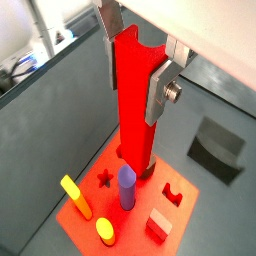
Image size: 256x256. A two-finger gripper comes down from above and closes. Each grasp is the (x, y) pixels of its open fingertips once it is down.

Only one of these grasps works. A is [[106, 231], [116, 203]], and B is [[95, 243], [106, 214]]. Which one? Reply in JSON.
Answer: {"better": "B", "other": "finger_hits_object"}

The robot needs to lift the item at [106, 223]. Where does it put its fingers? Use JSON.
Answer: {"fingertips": [[98, 246], [114, 219]]}

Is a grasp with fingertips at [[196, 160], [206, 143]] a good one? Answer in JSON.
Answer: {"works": true}

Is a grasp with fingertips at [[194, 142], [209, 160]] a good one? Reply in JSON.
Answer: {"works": false, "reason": "finger_hits_object"}

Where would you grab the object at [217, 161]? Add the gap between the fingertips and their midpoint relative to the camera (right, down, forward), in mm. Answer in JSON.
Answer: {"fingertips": [[215, 177], [220, 157]], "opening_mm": 49, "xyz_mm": [240, 74, 399]}

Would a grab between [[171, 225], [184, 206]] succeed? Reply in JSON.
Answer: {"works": false, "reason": "misses"}

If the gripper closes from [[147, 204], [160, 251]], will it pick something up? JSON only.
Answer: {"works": false, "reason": "blocked"}

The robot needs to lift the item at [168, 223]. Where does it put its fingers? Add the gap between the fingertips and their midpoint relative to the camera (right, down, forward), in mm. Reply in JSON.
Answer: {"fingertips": [[143, 213], [174, 238]], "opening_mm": 67, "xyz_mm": [66, 142, 307]}

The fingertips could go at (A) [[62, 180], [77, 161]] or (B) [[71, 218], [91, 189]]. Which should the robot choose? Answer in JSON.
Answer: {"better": "B", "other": "misses"}

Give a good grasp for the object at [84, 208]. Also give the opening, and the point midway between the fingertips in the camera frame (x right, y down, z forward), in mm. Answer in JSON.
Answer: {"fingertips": [[67, 206], [83, 185]], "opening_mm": 38, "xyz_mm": [-91, 92, 286]}

